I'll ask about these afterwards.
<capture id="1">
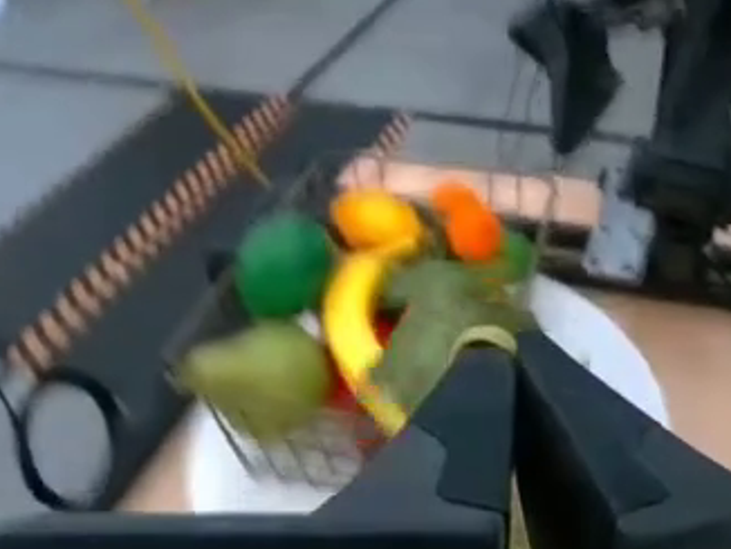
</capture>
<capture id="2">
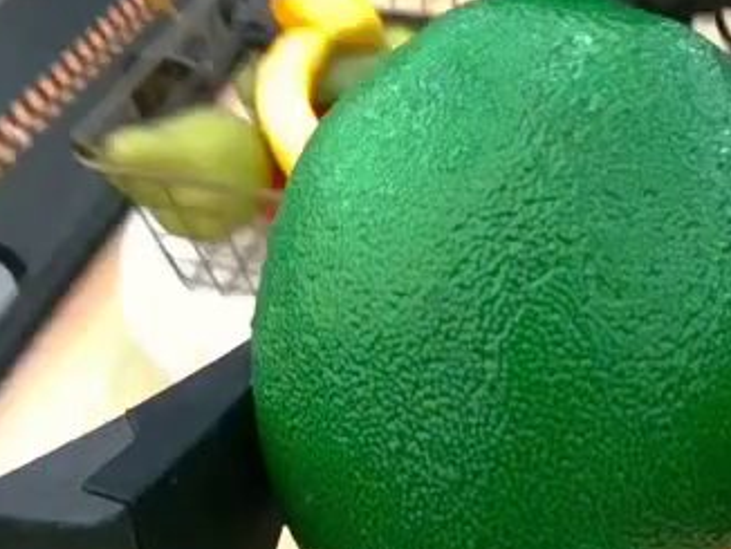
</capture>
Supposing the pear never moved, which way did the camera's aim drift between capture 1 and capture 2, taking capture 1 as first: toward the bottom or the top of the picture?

The bottom

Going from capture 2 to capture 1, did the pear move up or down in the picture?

Down

